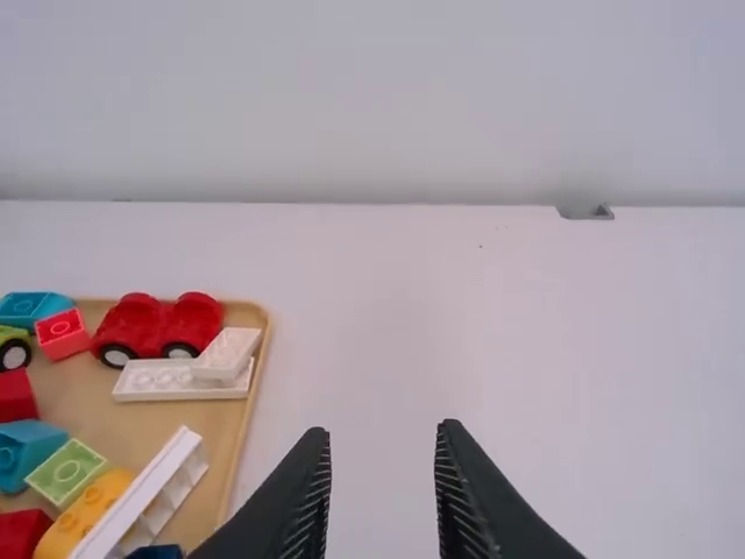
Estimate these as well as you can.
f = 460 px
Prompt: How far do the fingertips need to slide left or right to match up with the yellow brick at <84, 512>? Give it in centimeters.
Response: Left by 16.9 cm.

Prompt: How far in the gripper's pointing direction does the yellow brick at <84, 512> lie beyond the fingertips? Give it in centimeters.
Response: Approximately 10.1 cm.

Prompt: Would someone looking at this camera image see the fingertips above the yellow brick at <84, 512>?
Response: Yes.

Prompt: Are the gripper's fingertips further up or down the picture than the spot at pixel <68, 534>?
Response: Up.

